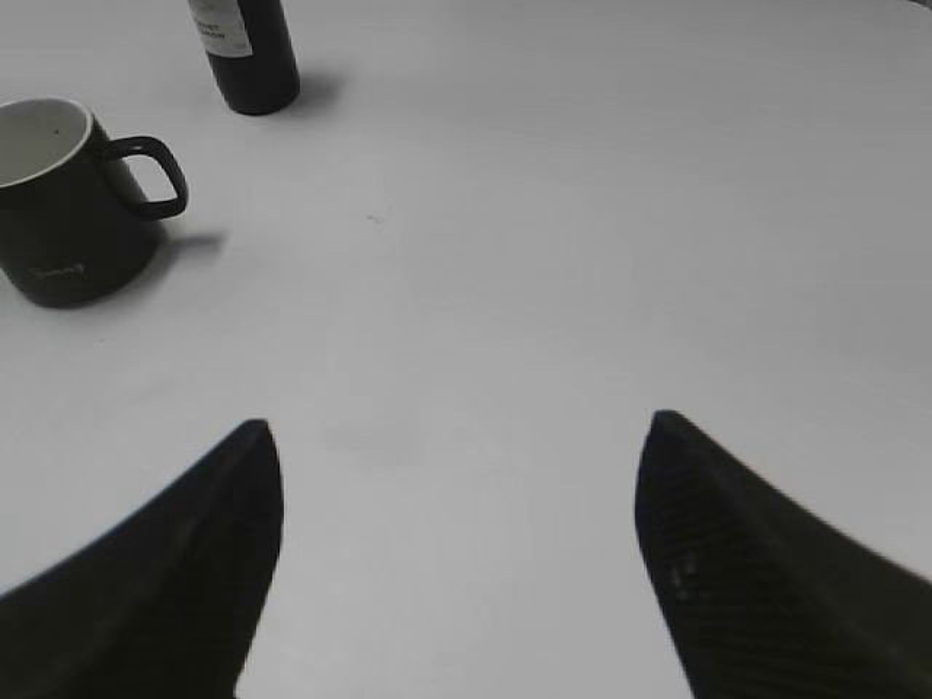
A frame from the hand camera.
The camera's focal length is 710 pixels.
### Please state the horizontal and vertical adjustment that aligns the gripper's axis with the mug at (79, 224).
20.0 centimetres left / 3.9 centimetres down.

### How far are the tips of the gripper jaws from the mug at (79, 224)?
34.5 centimetres.

